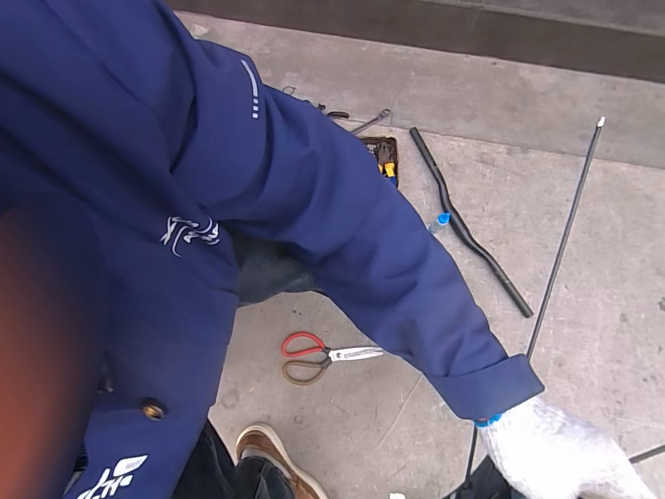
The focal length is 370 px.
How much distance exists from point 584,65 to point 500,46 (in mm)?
235

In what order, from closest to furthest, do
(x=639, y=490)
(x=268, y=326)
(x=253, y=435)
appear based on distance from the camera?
(x=639, y=490), (x=253, y=435), (x=268, y=326)

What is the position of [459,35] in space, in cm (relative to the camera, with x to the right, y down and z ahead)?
(34.1, -57.7, 98.8)

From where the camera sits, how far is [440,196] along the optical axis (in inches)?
37.70

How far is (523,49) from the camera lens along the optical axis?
99.1 centimetres

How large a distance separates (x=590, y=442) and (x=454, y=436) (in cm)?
63.9

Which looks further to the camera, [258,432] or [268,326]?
[268,326]

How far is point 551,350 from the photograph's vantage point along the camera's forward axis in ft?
2.864

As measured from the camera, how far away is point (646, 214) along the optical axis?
0.932 metres

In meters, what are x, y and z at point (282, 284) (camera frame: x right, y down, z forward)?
(-0.063, 0.044, 0.458)

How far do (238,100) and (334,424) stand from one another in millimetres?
794

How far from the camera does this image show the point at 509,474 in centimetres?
30.1

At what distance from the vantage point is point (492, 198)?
0.952 metres

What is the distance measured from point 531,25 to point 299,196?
98.0cm

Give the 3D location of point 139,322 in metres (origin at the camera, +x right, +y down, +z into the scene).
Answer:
(-0.118, 0.044, 0.224)

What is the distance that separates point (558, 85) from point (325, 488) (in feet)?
3.915

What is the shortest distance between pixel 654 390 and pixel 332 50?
3.981 feet

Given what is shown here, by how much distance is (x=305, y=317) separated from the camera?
2.959ft

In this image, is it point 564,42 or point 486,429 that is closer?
point 486,429

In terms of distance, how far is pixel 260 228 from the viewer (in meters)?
0.296

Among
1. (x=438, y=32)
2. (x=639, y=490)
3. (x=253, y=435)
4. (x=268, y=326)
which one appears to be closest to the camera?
(x=639, y=490)

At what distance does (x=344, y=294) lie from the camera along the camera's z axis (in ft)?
1.188

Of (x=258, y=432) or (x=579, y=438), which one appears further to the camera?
(x=258, y=432)
